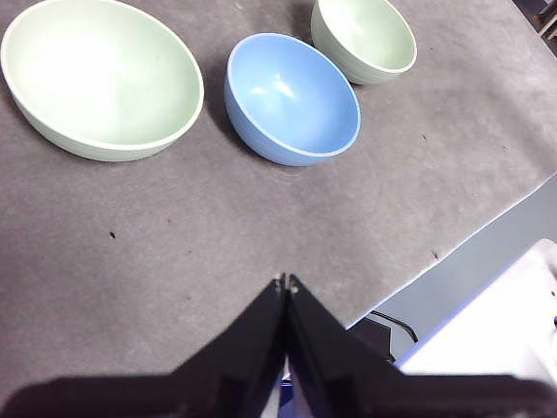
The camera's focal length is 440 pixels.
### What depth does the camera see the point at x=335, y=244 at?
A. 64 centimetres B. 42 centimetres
B

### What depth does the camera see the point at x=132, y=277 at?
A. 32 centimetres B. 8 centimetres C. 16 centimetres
A

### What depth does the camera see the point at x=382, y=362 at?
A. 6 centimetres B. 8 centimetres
B

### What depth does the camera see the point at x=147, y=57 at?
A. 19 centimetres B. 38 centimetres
B

